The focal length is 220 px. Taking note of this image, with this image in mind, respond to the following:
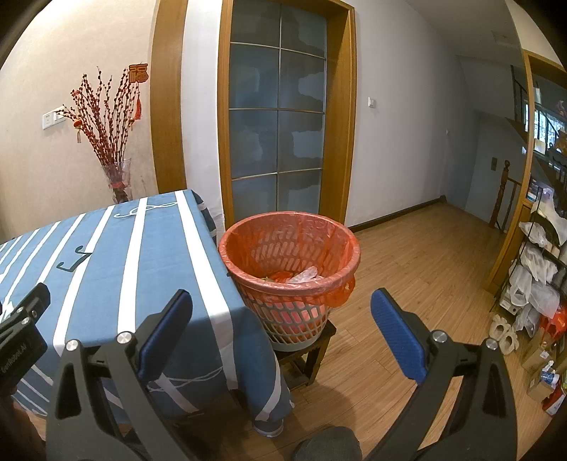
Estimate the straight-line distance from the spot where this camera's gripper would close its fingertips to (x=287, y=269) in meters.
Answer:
0.490

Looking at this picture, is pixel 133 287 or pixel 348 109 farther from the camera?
pixel 348 109

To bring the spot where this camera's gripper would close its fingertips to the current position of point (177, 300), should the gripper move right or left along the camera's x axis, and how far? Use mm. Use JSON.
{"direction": "left", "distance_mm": 52}

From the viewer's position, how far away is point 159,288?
285 mm

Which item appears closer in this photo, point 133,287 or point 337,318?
point 133,287

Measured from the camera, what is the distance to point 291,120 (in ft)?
5.077

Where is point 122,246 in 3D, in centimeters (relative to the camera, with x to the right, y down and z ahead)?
(-34.6, 3.3, 37.7)

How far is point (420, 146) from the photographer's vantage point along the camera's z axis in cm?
211.4

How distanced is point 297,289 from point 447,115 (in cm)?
363.0

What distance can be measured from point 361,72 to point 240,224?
1.669 metres

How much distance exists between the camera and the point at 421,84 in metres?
1.700

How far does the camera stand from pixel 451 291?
124.6cm

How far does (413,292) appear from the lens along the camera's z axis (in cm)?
128.2

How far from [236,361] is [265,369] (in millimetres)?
55

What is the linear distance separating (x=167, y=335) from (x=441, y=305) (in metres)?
1.627

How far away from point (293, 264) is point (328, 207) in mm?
1417

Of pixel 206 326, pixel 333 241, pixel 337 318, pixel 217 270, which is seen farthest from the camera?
pixel 337 318

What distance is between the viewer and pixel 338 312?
46.33 inches

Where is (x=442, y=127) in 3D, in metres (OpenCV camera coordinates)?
(2.337, -1.519, 2.258)

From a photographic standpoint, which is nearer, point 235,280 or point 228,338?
point 228,338

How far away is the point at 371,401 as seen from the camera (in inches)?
26.58

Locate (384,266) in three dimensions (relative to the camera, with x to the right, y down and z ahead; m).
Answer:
(0.809, 0.274, 1.572)

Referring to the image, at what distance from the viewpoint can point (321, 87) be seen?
152.6cm

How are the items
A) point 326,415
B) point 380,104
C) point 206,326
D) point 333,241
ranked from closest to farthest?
1. point 206,326
2. point 333,241
3. point 326,415
4. point 380,104

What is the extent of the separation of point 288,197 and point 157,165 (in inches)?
44.78

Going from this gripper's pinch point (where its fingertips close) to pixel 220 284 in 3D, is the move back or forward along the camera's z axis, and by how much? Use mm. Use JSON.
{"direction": "forward", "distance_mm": 175}

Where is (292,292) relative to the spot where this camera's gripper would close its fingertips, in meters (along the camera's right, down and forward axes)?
(0.015, 0.054, 0.190)
